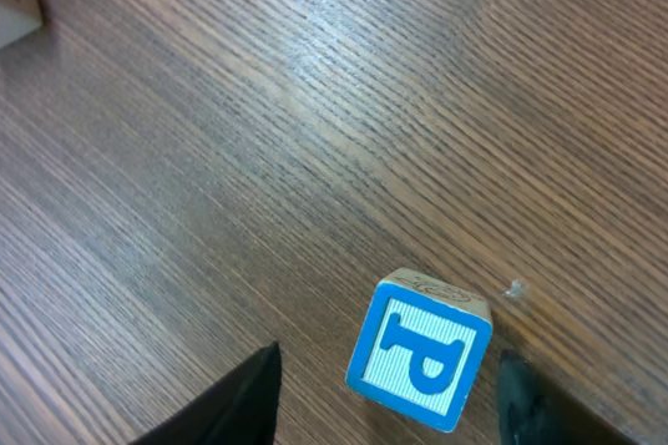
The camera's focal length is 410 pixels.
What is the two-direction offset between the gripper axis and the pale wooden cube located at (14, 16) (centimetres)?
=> 14.4 cm left, 7.8 cm up.
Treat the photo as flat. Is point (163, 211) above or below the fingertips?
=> Above.
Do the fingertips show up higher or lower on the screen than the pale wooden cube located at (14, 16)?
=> Lower.
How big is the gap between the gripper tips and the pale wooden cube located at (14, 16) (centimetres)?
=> About 19.2 cm.
